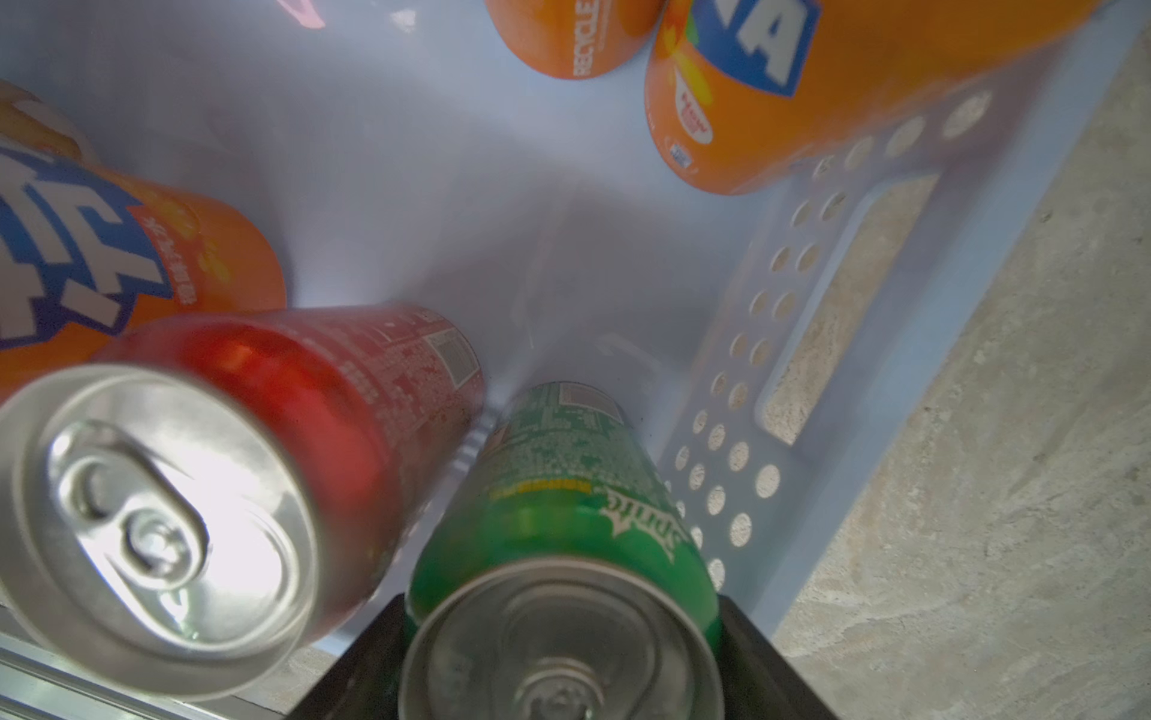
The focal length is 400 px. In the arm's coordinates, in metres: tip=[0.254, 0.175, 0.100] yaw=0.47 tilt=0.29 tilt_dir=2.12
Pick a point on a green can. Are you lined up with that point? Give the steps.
Green can: pixel (560, 511)
Going straight down, the gripper lands at: (564, 466)
Offset right in the image ≈ 0.000 m
Offset up in the image ≈ 0.033 m, ignoring height (the point only appears below the landing spot because of the viewpoint)
Image right, in the arm's axes = (cos(yaw), sin(yaw)) = (cos(0.47), sin(0.47)) = (0.892, 0.453)
Image up, in the arm's axes = (-sin(yaw), cos(yaw)) = (-0.453, 0.892)
Move = offset right × image right + offset up × image up = 0.000 × (0.892, 0.453) + 0.033 × (-0.453, 0.892) = (-0.015, 0.029) m
Goal = tip + move = (0.254, 0.175) + (-0.015, 0.029) = (0.239, 0.204) m
Distance to move = √((-0.015)² + 0.029²) = 0.033 m
Lined up (within 0.02 m)? 0.033 ≥ 0.02, so no
